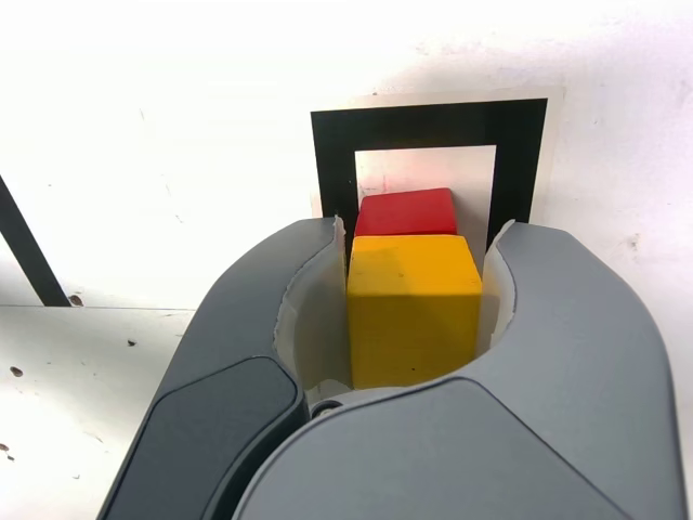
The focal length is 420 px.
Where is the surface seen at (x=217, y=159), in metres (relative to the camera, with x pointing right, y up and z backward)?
(-0.060, 0.048, -0.200)

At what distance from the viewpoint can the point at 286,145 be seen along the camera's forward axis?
0.632 feet

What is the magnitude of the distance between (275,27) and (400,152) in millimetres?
72

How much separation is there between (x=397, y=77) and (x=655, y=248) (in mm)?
144

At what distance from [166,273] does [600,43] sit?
23.2 centimetres

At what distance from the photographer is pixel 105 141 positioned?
203 millimetres

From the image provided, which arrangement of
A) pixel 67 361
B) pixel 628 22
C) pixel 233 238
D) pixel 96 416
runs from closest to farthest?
1. pixel 628 22
2. pixel 233 238
3. pixel 67 361
4. pixel 96 416

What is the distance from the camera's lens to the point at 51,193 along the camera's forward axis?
8.76 inches

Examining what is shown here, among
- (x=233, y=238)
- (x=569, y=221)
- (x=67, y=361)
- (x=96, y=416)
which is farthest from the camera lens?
(x=96, y=416)

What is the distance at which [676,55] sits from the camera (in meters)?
0.156

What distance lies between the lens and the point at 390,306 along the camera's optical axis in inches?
4.76

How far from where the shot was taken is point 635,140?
0.566 ft

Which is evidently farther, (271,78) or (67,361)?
(67,361)

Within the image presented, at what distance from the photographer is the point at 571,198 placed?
18.9 centimetres

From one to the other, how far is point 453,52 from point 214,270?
160mm

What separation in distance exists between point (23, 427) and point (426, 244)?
384 mm

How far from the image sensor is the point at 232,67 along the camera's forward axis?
0.584 ft

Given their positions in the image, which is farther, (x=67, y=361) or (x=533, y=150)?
(x=67, y=361)

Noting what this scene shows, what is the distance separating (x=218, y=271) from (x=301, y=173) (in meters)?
0.078

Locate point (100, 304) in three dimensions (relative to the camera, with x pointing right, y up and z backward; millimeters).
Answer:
(-151, -28, -261)

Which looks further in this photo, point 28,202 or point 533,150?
point 28,202

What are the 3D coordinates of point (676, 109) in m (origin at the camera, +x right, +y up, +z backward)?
(0.131, 0.059, -0.165)

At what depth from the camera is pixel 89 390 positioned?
30.9 cm
